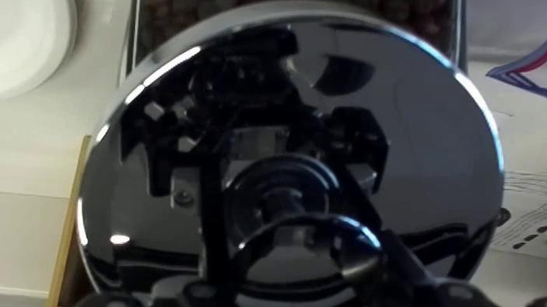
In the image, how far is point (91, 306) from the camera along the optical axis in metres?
0.111

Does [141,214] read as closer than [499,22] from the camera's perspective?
Yes

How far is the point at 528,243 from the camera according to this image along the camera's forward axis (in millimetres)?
575

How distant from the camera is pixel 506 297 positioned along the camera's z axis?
0.579 meters

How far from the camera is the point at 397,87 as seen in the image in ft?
0.615

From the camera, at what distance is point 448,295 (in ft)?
0.421

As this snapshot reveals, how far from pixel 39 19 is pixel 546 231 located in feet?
1.537

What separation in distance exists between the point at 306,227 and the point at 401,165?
0.168 feet

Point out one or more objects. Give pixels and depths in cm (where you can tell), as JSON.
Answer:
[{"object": "lid", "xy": [436, 155], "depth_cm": 19.8}, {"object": "shiny knob", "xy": [307, 266]}]

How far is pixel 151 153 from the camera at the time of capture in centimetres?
18.6

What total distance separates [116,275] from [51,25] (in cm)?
19.9

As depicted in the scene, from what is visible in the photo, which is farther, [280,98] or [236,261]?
[280,98]

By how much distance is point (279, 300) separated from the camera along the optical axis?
0.192 m

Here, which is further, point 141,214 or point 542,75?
point 542,75

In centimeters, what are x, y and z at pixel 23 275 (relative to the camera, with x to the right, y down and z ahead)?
(-24.8, 12.1, 53.1)

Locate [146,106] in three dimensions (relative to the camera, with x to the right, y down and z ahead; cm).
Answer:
(-4.1, -1.5, 18.1)

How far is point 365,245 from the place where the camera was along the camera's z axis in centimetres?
16.4

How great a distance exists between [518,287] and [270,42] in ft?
1.624
